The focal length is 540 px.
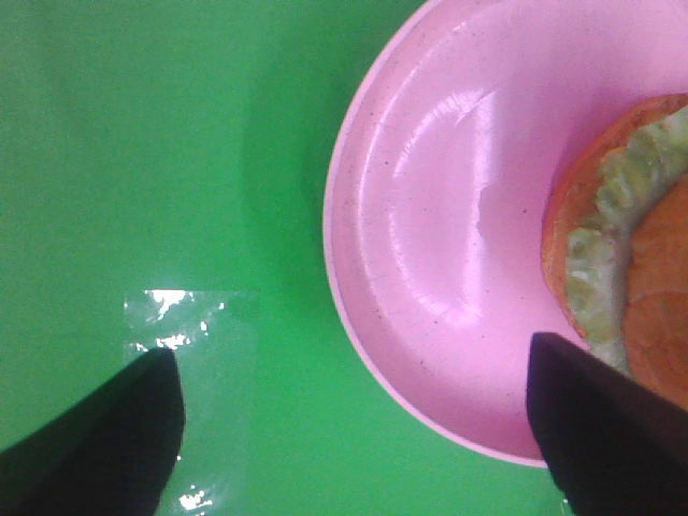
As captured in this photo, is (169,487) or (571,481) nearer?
(571,481)

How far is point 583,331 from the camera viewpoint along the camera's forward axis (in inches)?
7.10

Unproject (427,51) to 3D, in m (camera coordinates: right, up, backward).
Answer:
(0.031, 0.071, -0.204)

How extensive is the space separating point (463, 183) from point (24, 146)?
0.569ft

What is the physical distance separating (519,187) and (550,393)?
0.132m

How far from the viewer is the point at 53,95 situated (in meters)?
0.206

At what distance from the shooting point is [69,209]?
216 mm

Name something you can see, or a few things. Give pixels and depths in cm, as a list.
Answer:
- round pink plate (430, 215): 22.2 cm
- burger (634, 259): 16.9 cm

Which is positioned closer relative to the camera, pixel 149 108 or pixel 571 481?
pixel 571 481

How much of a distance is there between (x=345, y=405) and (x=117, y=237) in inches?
4.75

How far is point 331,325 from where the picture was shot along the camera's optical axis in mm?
232

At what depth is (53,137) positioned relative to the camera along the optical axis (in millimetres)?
209

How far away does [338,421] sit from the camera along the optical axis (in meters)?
0.241

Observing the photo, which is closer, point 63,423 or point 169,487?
point 63,423

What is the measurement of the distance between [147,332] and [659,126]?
0.205 meters

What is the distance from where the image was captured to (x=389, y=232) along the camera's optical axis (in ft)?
0.728

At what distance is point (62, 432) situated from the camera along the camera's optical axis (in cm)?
7.8

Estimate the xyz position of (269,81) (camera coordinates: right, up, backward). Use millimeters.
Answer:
(-29, 61, -210)
